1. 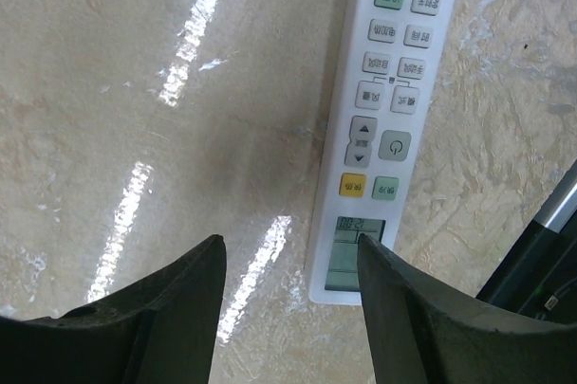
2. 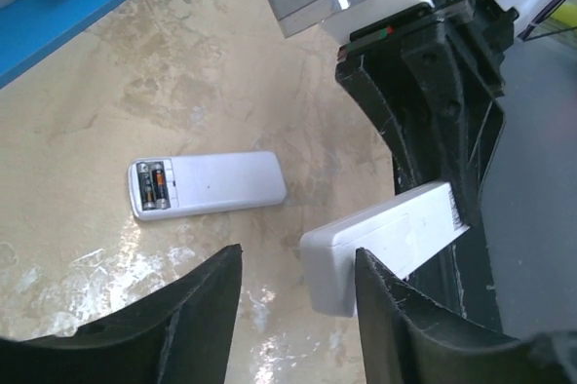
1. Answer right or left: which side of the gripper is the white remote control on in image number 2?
Left
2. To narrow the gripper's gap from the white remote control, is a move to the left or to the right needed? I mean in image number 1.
Right
